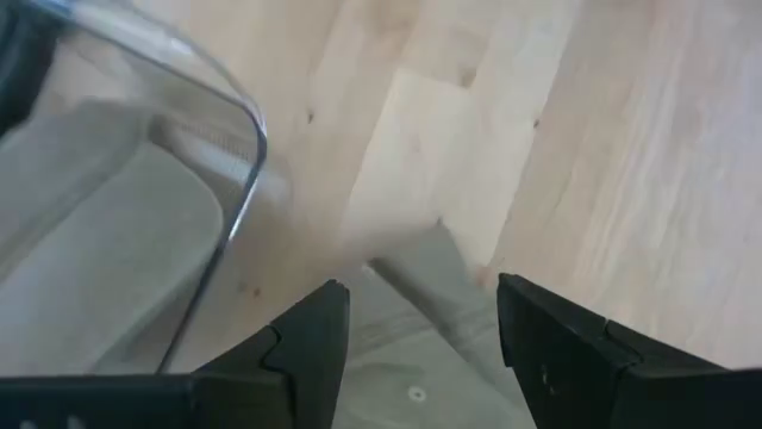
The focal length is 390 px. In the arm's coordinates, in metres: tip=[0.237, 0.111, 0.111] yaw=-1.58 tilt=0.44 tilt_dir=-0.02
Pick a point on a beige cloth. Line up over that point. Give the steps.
Beige cloth: at (416, 316)
Spot straight below the gripper: (403, 270)
Offset right in the picture ~ 0.005 m
Offset up in the picture ~ -0.022 m
Picture right, in the arm's axes = (cos(yaw), sin(yaw)) = (cos(-1.58), sin(-1.58)) = (-0.009, -1.000)
Picture up, in the arm's axes = (-sin(yaw), cos(yaw)) = (1.000, -0.009)
Move = offset right * picture right + offset up * picture up = 0.005 * (-0.009, -1.000) + (-0.022) * (1.000, -0.009) = (-0.022, -0.005) m
Target = tip + move = (0.237, 0.111) + (-0.022, -0.005) = (0.215, 0.106) m
Length of the move = sqrt((-0.022)**2 + (-0.005)**2) = 0.023 m
Lined up to begin with (within 0.02 m)? 0.023 >= 0.02, so no
